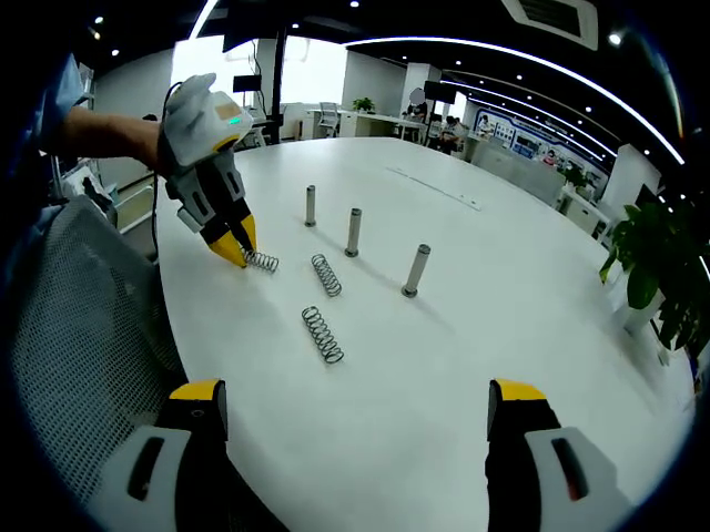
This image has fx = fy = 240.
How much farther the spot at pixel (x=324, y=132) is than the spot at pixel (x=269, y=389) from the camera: 366cm.
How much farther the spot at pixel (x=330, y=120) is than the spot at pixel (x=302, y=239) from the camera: 322cm.
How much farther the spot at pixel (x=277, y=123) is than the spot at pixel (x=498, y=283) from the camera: 55cm.
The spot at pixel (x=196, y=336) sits 17cm from the camera.
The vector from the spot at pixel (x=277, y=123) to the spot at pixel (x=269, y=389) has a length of 105cm.
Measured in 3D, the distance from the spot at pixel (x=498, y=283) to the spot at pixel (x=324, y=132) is 453cm.
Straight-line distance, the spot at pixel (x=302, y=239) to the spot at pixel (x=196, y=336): 18cm.
